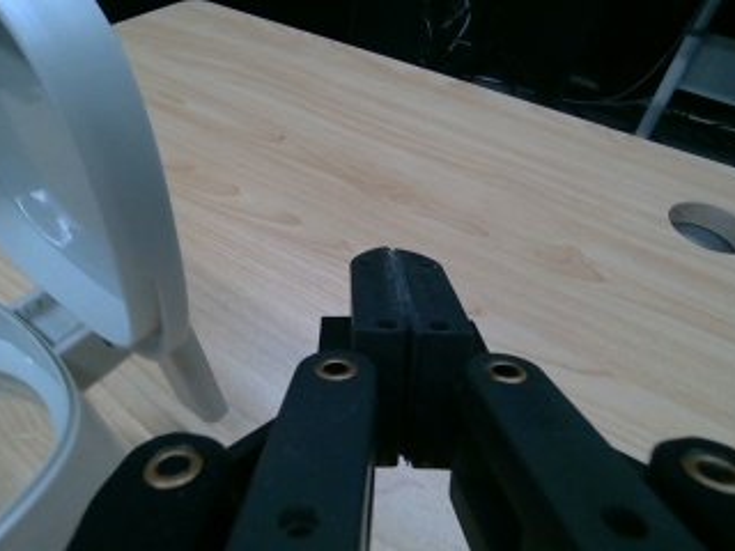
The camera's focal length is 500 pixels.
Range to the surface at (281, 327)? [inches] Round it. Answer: 10 inches.
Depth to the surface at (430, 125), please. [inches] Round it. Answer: 15 inches.
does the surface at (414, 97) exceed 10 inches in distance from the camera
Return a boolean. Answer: True
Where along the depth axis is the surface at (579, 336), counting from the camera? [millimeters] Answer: 255 millimeters.
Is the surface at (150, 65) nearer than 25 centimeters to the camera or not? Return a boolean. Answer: False
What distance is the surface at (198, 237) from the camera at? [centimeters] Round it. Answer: 29 centimeters.
